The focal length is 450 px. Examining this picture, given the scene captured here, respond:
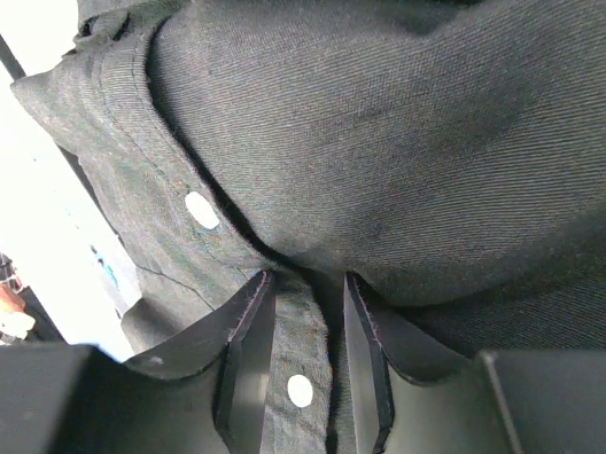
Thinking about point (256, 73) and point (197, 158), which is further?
point (197, 158)

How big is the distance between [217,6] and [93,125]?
0.243 feet

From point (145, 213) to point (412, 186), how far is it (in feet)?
0.441

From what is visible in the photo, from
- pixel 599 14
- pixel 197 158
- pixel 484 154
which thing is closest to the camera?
pixel 599 14

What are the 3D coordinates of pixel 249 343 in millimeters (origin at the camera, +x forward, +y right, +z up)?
(94, -11, -24)

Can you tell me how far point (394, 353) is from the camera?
79mm

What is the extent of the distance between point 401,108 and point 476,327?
0.177 feet

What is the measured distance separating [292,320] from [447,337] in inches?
2.36

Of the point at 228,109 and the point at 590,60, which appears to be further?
the point at 228,109

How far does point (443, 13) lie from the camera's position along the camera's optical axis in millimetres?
77

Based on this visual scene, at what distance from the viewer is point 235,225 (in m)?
0.137

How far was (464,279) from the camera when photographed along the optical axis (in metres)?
0.098

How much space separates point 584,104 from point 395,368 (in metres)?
0.051

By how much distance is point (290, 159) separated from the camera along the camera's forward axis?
0.331ft

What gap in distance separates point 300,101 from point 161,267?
5.74 inches

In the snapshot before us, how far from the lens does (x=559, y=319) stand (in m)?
0.090

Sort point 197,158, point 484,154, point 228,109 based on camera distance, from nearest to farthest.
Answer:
point 484,154 < point 228,109 < point 197,158

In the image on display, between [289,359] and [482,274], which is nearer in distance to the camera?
[482,274]

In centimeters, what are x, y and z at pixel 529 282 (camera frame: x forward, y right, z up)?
(9.3, 4.8, -1.2)

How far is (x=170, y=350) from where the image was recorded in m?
0.082

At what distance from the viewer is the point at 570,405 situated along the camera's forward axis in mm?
31

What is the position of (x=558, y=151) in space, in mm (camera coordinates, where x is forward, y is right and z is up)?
(74, 43, 13)

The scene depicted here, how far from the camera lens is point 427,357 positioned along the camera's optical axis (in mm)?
77
